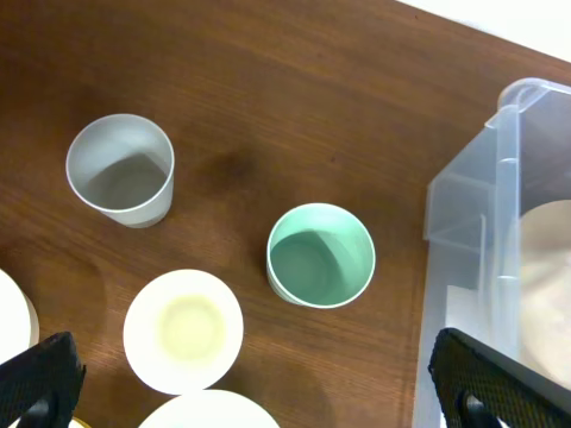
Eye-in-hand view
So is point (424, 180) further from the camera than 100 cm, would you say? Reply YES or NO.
NO
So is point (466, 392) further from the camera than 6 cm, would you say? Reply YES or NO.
YES
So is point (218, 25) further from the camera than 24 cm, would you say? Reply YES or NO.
YES
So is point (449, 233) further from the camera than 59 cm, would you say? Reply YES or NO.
NO
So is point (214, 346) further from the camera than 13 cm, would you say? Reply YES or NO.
YES
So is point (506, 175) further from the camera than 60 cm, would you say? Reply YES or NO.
NO
